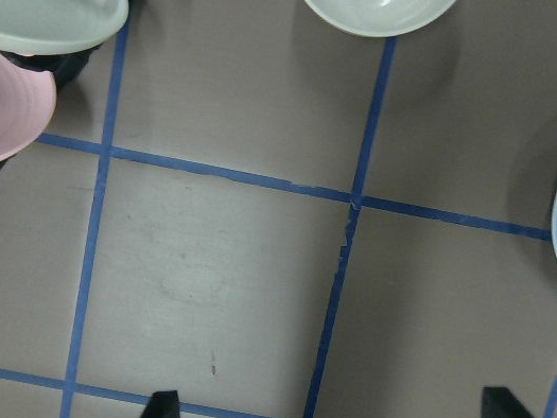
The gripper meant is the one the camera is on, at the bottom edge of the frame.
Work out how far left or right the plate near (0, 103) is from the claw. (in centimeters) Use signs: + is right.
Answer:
-25.8
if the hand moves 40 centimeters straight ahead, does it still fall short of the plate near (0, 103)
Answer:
Nope.
